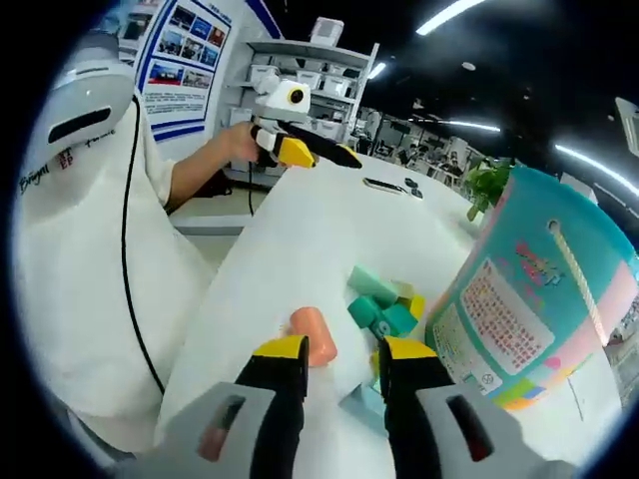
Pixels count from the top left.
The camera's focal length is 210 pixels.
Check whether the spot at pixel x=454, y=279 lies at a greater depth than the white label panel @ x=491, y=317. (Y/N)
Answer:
Y
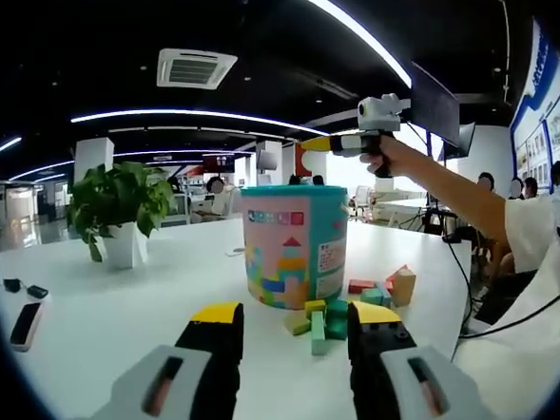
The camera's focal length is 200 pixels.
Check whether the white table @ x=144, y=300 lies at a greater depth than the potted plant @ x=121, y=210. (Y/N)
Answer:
N
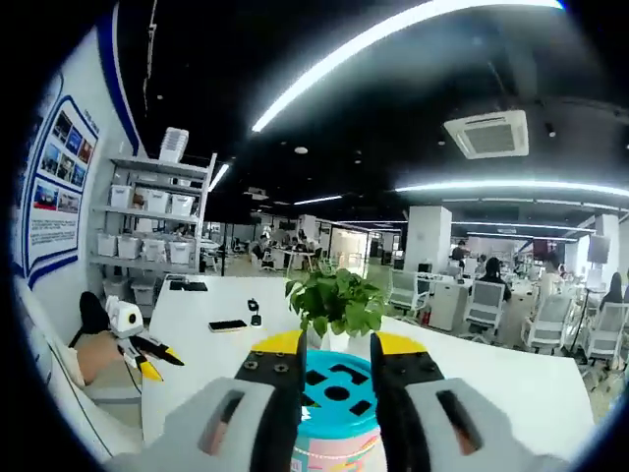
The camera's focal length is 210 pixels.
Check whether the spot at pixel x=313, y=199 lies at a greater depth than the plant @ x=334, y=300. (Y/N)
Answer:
Y
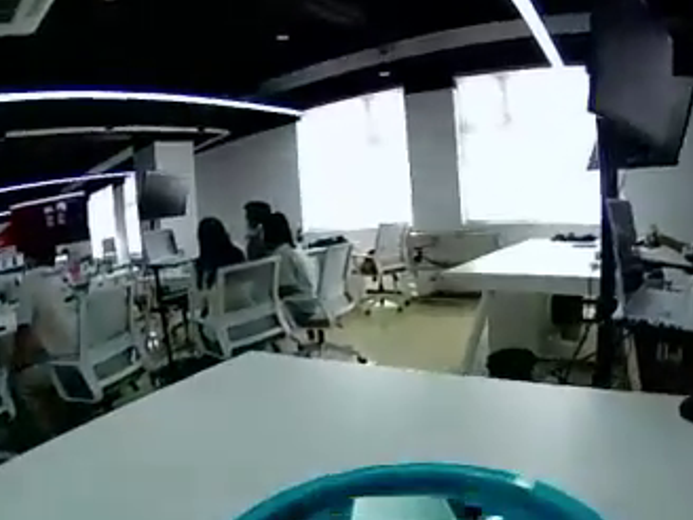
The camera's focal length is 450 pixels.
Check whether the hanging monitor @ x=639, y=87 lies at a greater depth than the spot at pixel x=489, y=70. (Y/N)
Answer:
N
